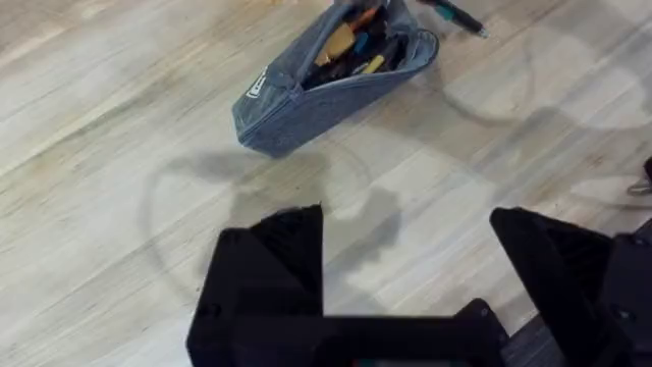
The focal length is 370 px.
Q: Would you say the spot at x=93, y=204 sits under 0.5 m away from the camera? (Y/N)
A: Y
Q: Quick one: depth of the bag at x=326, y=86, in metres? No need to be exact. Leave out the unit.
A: 0.34
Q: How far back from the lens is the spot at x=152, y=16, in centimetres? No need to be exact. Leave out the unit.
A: 40
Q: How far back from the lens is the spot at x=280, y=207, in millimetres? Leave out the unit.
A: 426
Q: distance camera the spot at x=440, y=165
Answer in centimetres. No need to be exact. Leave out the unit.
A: 46
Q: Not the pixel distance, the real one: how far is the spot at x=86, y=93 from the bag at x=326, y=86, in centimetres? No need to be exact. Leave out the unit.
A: 26
